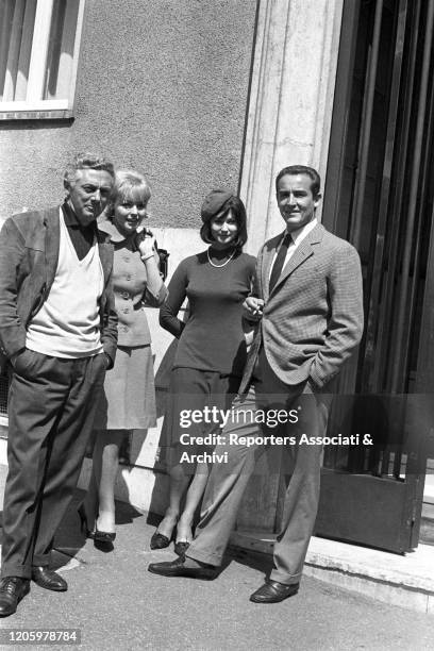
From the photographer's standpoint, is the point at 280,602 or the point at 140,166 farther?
the point at 140,166

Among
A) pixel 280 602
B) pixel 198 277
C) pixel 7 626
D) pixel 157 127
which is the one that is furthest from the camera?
pixel 157 127

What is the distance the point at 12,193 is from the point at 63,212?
2.84 meters

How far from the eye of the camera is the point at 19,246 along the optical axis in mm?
3576

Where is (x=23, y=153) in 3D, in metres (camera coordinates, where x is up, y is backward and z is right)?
(1.31, -6.37, -1.48)

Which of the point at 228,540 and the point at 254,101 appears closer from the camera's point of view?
the point at 228,540

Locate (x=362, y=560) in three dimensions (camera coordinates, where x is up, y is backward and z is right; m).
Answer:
(-1.19, -4.24, 0.74)

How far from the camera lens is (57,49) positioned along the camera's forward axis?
6.59m

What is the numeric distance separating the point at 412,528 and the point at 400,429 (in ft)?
1.83

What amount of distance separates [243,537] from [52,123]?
343 cm

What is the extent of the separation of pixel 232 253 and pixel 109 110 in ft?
6.33

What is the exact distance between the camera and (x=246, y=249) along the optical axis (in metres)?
4.92

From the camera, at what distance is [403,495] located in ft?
14.4

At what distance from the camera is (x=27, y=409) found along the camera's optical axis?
3.59m

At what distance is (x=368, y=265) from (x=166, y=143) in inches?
63.7

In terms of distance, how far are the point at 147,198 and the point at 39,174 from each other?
2.08 meters

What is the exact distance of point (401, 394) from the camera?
475 centimetres

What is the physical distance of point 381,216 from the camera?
15.6 ft

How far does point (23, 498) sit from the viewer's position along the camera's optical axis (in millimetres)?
3570

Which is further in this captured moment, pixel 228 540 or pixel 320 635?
pixel 228 540

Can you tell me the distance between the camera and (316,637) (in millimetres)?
3395

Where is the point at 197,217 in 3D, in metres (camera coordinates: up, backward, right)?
(0.69, -5.32, -0.13)

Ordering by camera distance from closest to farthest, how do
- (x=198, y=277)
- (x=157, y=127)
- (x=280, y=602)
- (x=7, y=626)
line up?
(x=7, y=626), (x=280, y=602), (x=198, y=277), (x=157, y=127)
